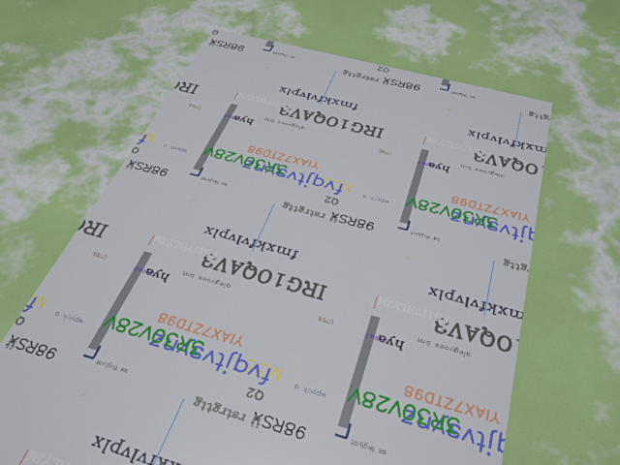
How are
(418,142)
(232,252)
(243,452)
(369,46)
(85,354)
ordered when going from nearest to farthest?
(243,452), (85,354), (232,252), (418,142), (369,46)

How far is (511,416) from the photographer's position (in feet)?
0.90

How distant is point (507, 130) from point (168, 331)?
21.5 centimetres

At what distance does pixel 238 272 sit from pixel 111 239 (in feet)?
0.21

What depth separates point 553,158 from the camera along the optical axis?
367 millimetres

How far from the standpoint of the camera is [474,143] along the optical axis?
37.2 centimetres

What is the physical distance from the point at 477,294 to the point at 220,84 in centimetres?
19.1

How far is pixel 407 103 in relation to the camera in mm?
391

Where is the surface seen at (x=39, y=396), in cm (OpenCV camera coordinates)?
(-10.9, 6.6, 27.4)

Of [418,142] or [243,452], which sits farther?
[418,142]

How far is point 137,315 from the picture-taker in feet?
0.98

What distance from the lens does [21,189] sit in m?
0.34

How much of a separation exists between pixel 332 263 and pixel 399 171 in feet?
0.23

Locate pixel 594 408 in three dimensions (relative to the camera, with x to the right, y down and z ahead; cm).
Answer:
(11.6, 7.2, 27.8)

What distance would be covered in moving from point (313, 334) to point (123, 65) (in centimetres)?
21.2

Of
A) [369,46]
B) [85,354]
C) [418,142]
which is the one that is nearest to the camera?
[85,354]

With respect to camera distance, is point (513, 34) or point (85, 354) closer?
point (85, 354)

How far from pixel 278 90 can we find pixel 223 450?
0.21 metres

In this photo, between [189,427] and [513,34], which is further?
[513,34]

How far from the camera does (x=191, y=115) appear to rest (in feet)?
1.24

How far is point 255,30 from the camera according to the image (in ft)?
1.41

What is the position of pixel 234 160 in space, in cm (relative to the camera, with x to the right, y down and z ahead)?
(-3.9, -3.8, 35.9)

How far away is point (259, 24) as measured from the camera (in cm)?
43.4
